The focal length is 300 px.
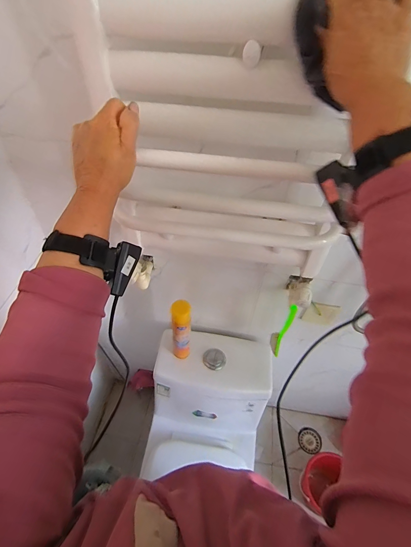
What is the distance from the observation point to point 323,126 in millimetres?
426

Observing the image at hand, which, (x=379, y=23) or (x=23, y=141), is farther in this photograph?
(x=23, y=141)

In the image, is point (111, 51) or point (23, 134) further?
point (23, 134)

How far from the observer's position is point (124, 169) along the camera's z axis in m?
0.354

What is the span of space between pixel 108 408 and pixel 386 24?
4.969ft

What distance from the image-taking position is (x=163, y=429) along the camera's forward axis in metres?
1.012

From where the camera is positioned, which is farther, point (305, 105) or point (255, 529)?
point (305, 105)

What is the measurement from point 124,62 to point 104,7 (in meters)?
0.066

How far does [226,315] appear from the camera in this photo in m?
0.941

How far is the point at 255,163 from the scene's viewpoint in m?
0.363

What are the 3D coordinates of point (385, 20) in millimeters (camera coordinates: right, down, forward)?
(176, -247, 289)

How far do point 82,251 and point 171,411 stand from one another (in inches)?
32.22

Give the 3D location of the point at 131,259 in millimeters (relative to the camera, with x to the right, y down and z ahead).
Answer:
(-94, -19, 382)

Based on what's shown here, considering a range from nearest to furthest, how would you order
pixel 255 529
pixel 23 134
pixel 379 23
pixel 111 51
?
1. pixel 255 529
2. pixel 379 23
3. pixel 111 51
4. pixel 23 134

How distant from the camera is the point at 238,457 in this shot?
3.205ft

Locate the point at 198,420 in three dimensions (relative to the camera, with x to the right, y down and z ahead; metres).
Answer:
(-0.023, 0.478, 0.985)

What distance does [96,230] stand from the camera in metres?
0.343

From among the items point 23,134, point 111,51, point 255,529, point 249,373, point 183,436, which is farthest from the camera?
point 183,436

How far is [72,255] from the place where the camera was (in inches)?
12.84

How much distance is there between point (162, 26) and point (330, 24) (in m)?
0.208

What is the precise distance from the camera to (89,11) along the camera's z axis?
360 millimetres

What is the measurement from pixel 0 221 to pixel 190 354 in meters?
0.600

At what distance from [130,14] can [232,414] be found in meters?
0.971
